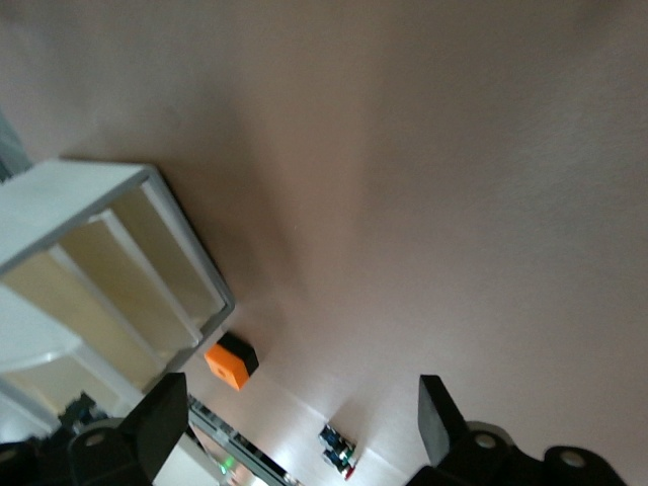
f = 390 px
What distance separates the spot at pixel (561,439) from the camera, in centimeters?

41.0 centimeters

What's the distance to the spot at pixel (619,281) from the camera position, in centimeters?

26.5 centimeters

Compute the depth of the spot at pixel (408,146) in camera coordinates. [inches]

11.5 inches

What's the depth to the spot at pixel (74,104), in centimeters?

54.8 centimeters

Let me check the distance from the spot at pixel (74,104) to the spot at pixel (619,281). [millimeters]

662 millimeters

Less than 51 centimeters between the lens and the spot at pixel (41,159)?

no

